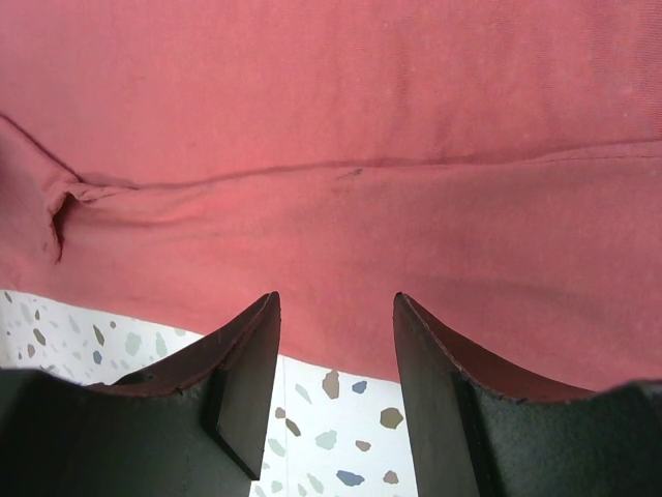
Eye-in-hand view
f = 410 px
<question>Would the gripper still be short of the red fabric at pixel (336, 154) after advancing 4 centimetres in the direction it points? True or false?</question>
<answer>true</answer>
